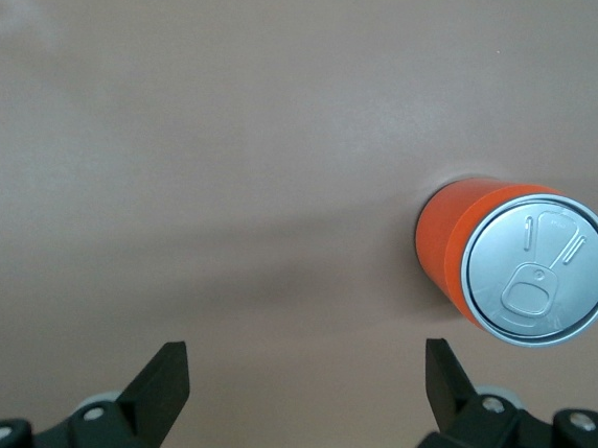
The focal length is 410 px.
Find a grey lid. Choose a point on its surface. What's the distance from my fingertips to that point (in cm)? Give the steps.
Where the fingertips would meet: pixel (307, 346), depth ≈ 16.4 cm
Grey lid: pixel (538, 264), depth ≈ 42.1 cm
Forward = object depth - fingertip depth = 42.1 - 16.4 = 25.7 cm
Right of the fingertips ≈ 22.5 cm
Down from the fingertips ≈ 0.9 cm
Total distance = sqrt(forward^2 + right^2 + down^2) = sqrt(25.7^2 + 22.5^2 + 0.9^2) = 34.2 cm
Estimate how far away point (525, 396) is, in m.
0.65
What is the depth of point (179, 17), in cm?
59.9
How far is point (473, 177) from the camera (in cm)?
61.9
